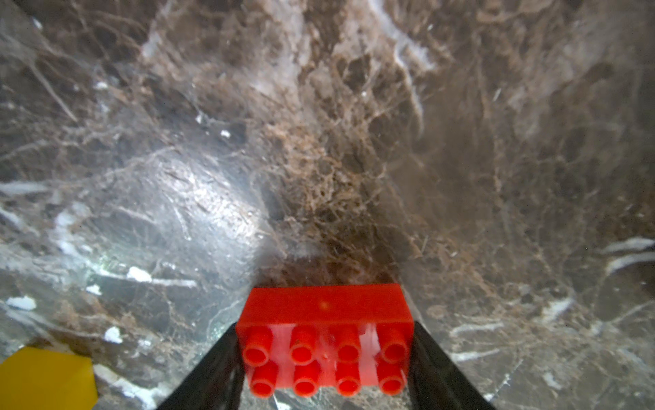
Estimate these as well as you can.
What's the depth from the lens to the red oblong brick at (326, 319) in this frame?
Somewhere near 7.9 cm.
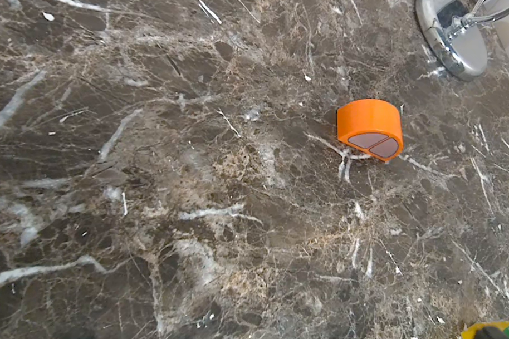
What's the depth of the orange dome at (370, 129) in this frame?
Somewhere near 32.5 cm.
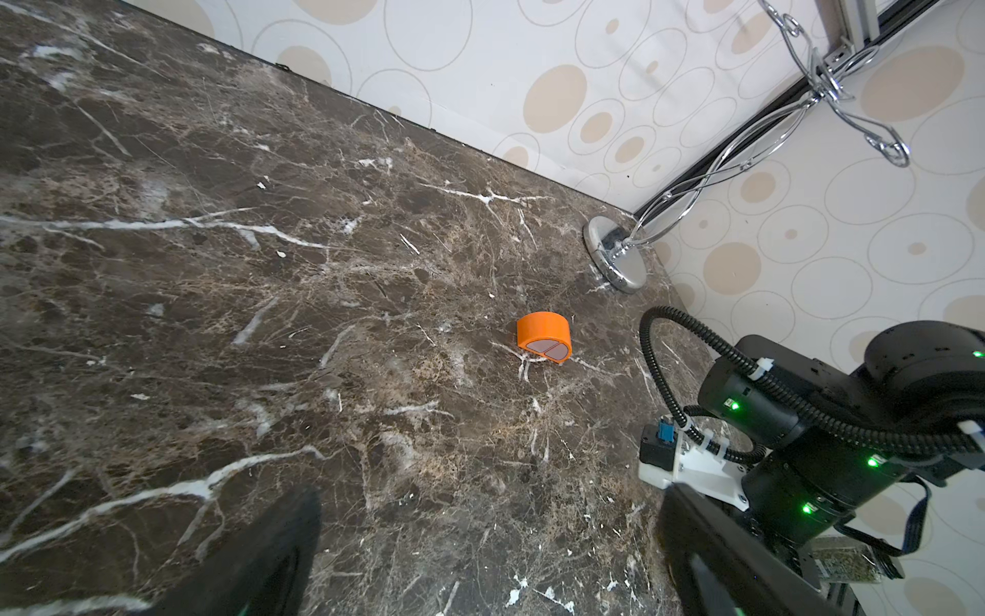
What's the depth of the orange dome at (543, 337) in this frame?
Somewhere near 36.5 cm.
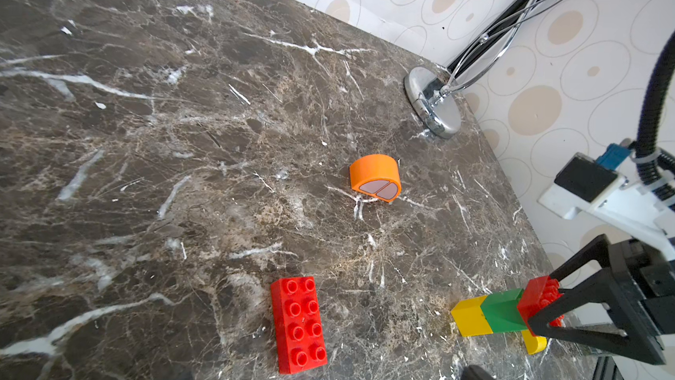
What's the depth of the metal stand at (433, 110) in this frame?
Somewhere near 49.6 cm.
